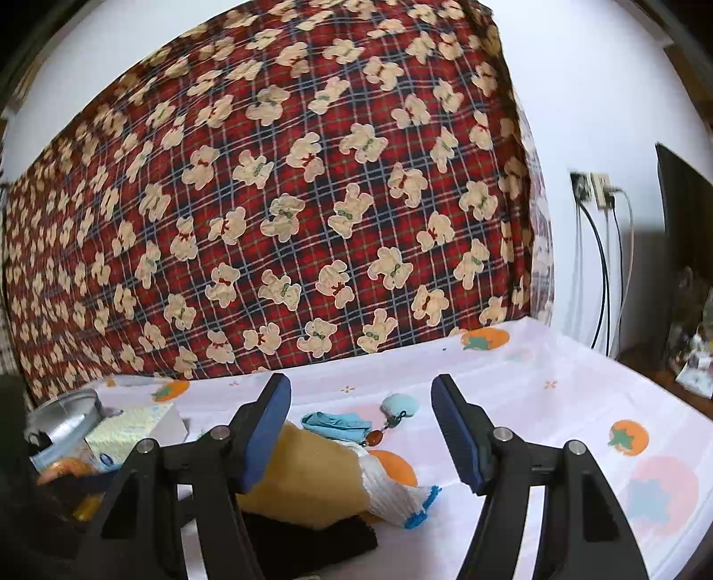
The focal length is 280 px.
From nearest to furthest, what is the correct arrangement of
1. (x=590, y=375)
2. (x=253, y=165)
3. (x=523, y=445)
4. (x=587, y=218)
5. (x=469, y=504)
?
1. (x=523, y=445)
2. (x=469, y=504)
3. (x=590, y=375)
4. (x=253, y=165)
5. (x=587, y=218)

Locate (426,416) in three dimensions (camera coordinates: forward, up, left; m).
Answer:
(0.284, -0.122, -0.075)

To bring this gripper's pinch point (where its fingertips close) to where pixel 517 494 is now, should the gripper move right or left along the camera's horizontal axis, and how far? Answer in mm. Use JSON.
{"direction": "right", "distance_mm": 36}

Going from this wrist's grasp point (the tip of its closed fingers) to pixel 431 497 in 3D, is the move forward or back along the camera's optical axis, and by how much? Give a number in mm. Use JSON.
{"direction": "forward", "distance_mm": 34}

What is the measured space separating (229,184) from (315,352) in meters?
0.325

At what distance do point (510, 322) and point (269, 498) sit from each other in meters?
0.497

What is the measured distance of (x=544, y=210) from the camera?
0.388 meters

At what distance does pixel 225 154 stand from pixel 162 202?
0.144 meters

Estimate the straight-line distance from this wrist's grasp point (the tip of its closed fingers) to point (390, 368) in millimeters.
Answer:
302

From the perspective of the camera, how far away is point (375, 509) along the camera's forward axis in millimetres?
157

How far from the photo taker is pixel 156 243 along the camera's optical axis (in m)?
0.383

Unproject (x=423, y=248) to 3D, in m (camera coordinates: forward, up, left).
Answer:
(0.445, 0.099, -0.107)

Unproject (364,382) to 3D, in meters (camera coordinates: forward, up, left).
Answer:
(0.392, -0.110, -0.007)

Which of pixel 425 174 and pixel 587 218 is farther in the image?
pixel 587 218

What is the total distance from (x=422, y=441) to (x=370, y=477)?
3.54 inches

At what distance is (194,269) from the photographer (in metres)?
0.403

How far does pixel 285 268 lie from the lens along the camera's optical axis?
0.426m

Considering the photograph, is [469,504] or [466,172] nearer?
[469,504]

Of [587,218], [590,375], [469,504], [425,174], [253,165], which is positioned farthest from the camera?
[587,218]

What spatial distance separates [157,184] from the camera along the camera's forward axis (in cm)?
35.3

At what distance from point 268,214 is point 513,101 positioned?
49.1 centimetres

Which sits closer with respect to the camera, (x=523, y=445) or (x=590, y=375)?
(x=523, y=445)

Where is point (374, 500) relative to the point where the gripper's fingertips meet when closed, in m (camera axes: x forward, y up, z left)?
(0.030, -0.100, -0.010)

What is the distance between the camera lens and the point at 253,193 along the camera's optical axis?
38.2 centimetres

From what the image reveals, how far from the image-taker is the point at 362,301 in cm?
45.9

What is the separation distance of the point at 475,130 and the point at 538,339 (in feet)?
1.265

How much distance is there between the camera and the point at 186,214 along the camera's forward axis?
37.8 cm
